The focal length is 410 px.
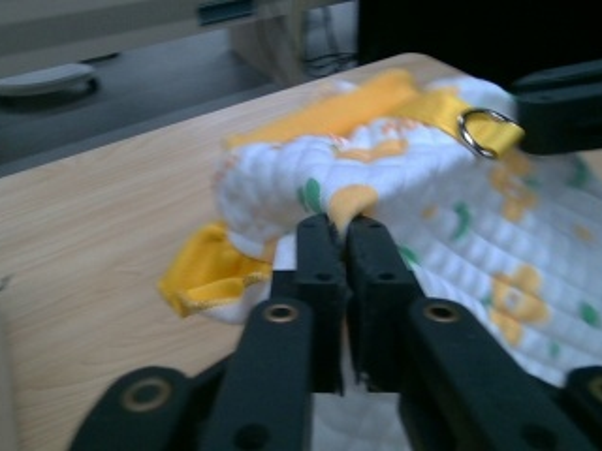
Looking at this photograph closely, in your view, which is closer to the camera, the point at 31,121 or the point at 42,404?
the point at 42,404

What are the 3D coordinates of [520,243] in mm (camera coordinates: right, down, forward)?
(79, 6, 148)

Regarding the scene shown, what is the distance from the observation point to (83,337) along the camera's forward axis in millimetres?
269

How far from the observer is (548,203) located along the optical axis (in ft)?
0.531

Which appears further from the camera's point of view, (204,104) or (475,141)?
(204,104)

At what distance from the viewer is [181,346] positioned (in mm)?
266

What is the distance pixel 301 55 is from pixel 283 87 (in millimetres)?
172

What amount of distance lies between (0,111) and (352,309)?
191.5 cm

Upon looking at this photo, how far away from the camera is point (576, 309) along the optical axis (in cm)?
14.9

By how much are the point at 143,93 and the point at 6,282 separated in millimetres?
1545

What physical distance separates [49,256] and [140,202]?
0.277ft

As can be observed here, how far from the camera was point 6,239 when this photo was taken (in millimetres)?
330

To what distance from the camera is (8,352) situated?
25.9 cm

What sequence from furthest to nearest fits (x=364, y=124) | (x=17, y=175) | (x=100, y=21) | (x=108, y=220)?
(x=100, y=21), (x=17, y=175), (x=108, y=220), (x=364, y=124)

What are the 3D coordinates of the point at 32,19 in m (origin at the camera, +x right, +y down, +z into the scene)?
(-0.721, -0.554, 1.079)

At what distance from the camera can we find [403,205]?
0.111 metres

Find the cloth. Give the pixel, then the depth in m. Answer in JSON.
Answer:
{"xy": [478, 233], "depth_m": 0.139}

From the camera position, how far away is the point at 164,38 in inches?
51.56
